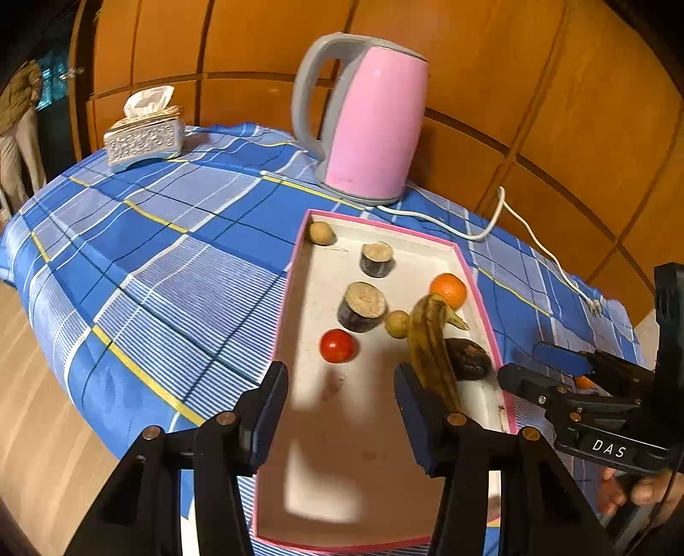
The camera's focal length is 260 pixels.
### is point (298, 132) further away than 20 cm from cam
Yes

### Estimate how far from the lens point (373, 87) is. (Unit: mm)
Around 244 mm

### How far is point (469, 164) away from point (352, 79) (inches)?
Around 12.3 in

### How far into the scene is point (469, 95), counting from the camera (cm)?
Around 33.6 cm

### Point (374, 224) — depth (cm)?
Around 29.4 cm

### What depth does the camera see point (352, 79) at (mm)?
Around 244 mm

